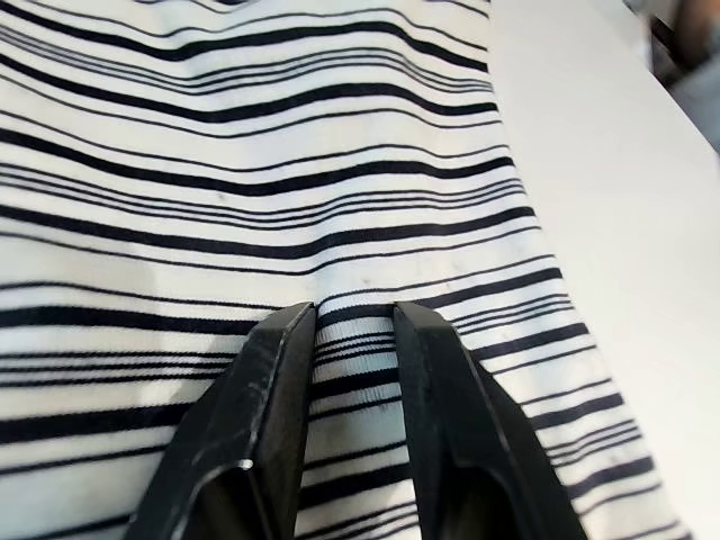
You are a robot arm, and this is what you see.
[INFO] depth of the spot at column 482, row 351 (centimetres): 11.0
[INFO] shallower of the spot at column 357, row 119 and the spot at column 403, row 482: spot at column 403, row 482
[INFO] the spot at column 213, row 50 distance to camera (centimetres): 11.6
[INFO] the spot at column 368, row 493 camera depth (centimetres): 8.8
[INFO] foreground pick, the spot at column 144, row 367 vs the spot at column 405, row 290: spot at column 144, row 367
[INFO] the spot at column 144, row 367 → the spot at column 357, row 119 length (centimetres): 10.0
